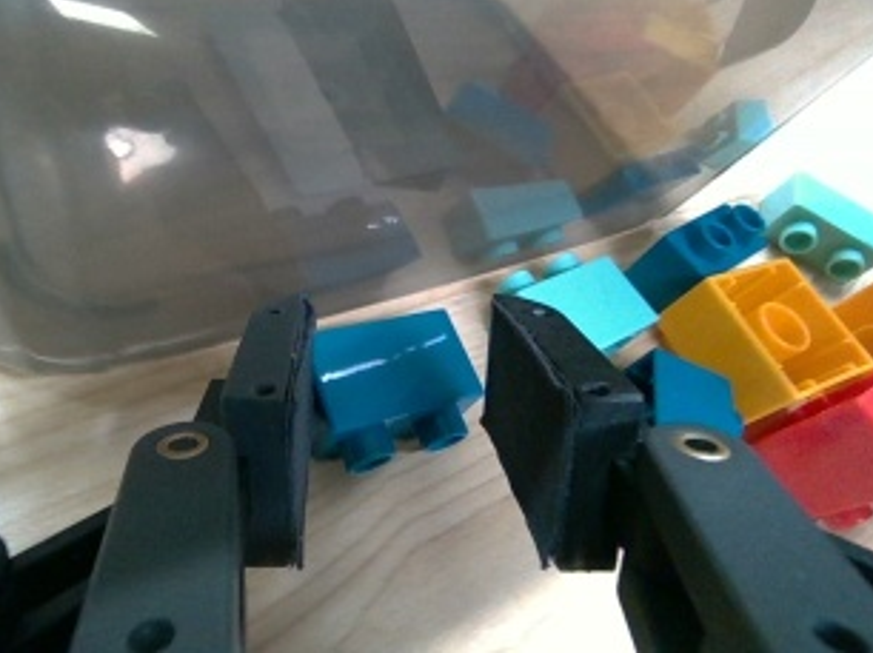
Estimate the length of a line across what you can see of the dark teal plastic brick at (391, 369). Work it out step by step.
Physical size: about 2.3 cm
Edge pixels: (383, 320), (403, 438)
Size in pixels = sqrt((403 - 383)^2 + (438 - 320)^2) = 120 px
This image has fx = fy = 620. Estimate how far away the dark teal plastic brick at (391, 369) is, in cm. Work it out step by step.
Depth = focal length * physical size / size in pixels = 620 * 2.3 / 120 = 11.9 cm
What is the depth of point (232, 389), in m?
0.072
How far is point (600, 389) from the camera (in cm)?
7.0
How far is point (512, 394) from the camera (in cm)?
8.7
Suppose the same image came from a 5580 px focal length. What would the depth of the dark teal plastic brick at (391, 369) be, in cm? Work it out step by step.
Depth = focal length * physical size / size in pixels = 5580 * 2.3 / 120 = 106.9 cm
